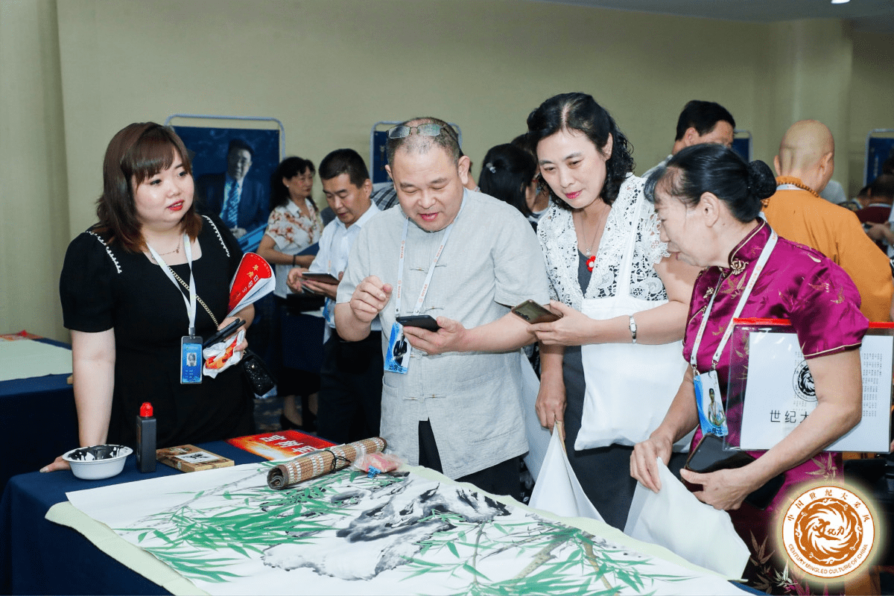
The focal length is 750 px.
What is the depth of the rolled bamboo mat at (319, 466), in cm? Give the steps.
Opposite edges: (267, 480), (385, 441)
Physical span ≈ 28.9 cm
Span in pixels = sqrt((385 - 267)^2 + (480 - 441)^2) = 124 px
Distance from the camera = focal length * physical span / span in pixels = 750 * 28.9 / 124 = 174.8 cm
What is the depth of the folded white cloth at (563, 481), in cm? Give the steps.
Opposite edges: (554, 424), (602, 522)
Physical span ≈ 25.6 cm
Span in pixels = sqrt((602 - 554)^2 + (522 - 424)^2) = 109 px
Distance from the camera = focal length * physical span / span in pixels = 750 * 25.6 / 109 = 176.1 cm
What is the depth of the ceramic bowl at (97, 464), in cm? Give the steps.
Opposite edges: (62, 457), (132, 450)
Physical span ≈ 16.6 cm
Span in pixels = sqrt((132 - 62)^2 + (457 - 450)^2) = 70 px
Distance from the camera = focal length * physical span / span in pixels = 750 * 16.6 / 70 = 177.9 cm
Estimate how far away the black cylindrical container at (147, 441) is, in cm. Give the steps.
Opposite edges: (146, 401), (146, 472)
Physical span ≈ 17.1 cm
Span in pixels = 472 - 401 = 71 px
Distance from the camera = focal length * physical span / span in pixels = 750 * 17.1 / 71 = 180.6 cm
